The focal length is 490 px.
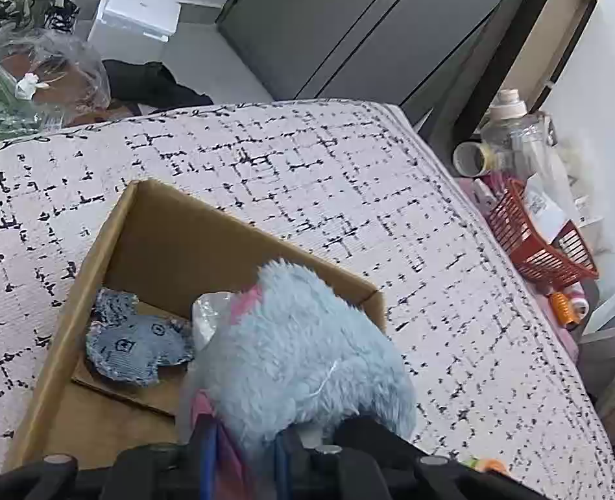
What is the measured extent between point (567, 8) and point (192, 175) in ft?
2.773

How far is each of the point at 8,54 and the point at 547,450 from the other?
1.127 metres

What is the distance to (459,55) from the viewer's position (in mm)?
1054

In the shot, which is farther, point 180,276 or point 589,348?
point 589,348

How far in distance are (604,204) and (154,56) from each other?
1.081 meters

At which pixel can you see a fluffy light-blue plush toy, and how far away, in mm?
(304, 352), 142 mm

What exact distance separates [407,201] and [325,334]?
394 mm

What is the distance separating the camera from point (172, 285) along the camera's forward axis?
26.9 centimetres

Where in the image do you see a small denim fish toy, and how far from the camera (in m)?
[135,347], 0.236 m

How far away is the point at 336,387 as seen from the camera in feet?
0.460

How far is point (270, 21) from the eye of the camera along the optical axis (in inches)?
53.50

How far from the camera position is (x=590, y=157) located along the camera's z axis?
91.1cm

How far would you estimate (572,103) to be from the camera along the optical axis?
0.912 meters

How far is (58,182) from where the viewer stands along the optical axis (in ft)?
0.943

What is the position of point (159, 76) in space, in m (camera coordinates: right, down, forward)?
(-0.329, -0.408, 1.033)

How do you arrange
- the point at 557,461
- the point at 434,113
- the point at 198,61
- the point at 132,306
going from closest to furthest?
the point at 132,306 → the point at 557,461 → the point at 434,113 → the point at 198,61

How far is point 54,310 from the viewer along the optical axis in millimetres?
248

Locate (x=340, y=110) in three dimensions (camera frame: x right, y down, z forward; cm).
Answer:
(4.2, -16.4, 55.5)

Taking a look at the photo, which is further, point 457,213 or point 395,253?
point 457,213

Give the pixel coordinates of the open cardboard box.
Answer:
[116,267]
